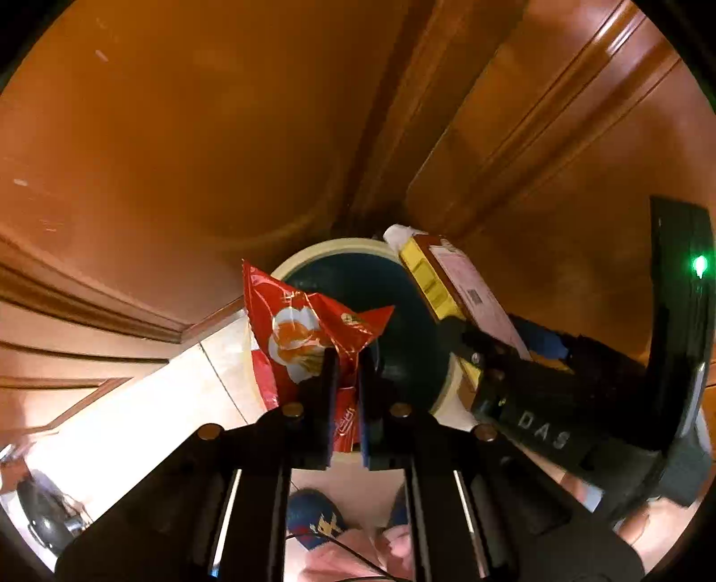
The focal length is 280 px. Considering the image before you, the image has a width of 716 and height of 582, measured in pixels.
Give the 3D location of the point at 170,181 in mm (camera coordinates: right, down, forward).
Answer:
(-108, -61, 131)

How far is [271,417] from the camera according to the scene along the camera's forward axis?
0.249 feet

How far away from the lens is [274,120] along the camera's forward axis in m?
0.140

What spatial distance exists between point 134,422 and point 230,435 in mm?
594

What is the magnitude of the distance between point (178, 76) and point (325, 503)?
595 mm

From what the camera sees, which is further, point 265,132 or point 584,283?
point 584,283

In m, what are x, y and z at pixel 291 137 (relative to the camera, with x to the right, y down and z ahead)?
(-0.040, -0.097, 0.162)

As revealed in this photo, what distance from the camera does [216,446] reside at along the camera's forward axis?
6.1 cm

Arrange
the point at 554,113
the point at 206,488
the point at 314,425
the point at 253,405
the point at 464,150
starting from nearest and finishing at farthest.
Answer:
the point at 206,488 < the point at 314,425 < the point at 554,113 < the point at 464,150 < the point at 253,405

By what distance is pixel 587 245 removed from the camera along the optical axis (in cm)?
16.9

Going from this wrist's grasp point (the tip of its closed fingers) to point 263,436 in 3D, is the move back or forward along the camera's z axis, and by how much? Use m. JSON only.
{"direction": "back", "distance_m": 0.063}

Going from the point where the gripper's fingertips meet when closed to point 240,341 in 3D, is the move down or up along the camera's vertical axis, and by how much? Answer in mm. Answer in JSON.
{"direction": "down", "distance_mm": 72}

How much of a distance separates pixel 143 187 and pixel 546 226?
308 mm

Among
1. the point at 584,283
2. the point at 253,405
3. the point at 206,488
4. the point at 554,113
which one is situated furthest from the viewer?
the point at 253,405

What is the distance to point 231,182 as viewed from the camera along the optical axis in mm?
170

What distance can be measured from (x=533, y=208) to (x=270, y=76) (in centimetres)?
23.1

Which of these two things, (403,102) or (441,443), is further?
(403,102)

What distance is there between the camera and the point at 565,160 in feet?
0.493

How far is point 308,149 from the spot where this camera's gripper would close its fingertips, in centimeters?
14.6

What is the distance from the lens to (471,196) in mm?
264

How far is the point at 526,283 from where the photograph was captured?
0.837 feet

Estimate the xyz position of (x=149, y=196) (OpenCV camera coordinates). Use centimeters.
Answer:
(-12.2, -5.3, 12.9)

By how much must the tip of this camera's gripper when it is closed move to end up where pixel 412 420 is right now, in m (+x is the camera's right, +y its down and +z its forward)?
(0.019, 0.007, -0.055)

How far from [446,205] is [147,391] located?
0.628 metres

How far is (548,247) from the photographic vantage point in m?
0.209

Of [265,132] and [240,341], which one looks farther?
[240,341]

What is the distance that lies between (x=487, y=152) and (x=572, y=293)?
6.13 inches
